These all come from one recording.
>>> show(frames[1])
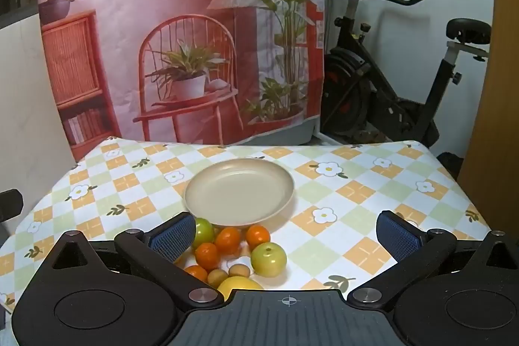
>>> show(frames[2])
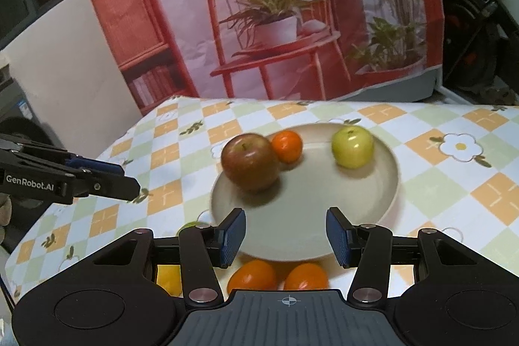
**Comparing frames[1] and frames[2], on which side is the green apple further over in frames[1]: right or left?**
left

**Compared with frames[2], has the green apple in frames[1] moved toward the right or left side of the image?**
left

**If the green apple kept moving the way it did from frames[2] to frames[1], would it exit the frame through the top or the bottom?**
the bottom

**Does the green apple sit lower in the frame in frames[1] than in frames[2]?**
yes

